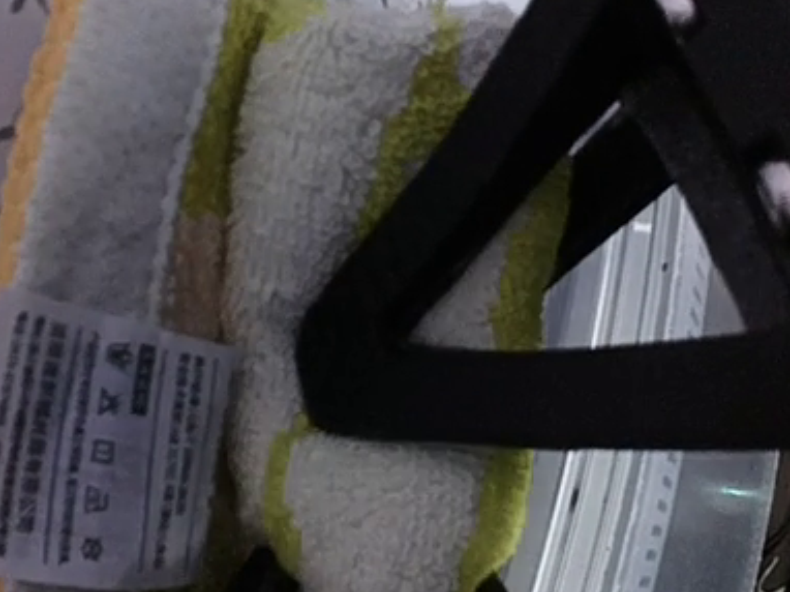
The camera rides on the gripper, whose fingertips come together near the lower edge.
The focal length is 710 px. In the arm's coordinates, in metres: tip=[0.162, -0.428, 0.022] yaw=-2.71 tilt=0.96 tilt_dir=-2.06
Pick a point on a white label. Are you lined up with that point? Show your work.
White label: pixel (94, 406)
Going straight down, the gripper lands at: (264, 539)
Gap right in the picture ≈ -0.038 m
Gap up in the picture ≈ 0.031 m
Picture right, in the arm's axes = (cos(yaw), sin(yaw)) = (cos(-2.71), sin(-2.71)) = (-0.908, -0.418)
Picture up, in the arm's axes = (-sin(yaw), cos(yaw)) = (0.418, -0.908)
Move = gap right × picture right + gap up × picture up = -0.038 × (-0.908, -0.418) + 0.031 × (0.418, -0.908) = (0.047, -0.012) m
Target = tip + move = (0.162, -0.428) + (0.047, -0.012) = (0.209, -0.440) m
Distance to move = √(0.047² + (-0.012)²) = 0.049 m
Lined up (within 0.02 m)? 0.049 ≥ 0.02, so no
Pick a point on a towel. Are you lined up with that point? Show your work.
Towel: pixel (224, 125)
Going straight down, the gripper lands at: (264, 539)
Gap right in the picture ≈ -0.020 m
Gap up in the picture ≈ 0.063 m
Picture right, in the arm's axes = (cos(yaw), sin(yaw)) = (cos(-2.71), sin(-2.71)) = (-0.908, -0.418)
Picture up, in the arm's axes = (-sin(yaw), cos(yaw)) = (0.418, -0.908)
Move = gap right × picture right + gap up × picture up = -0.020 × (-0.908, -0.418) + 0.063 × (0.418, -0.908) = (0.044, -0.049) m
Target = tip + move = (0.162, -0.428) + (0.044, -0.049) = (0.206, -0.477) m
Distance to move = √(0.044² + (-0.049)²) = 0.066 m
Lined up (within 0.02 m)? 0.066 ≥ 0.02, so no
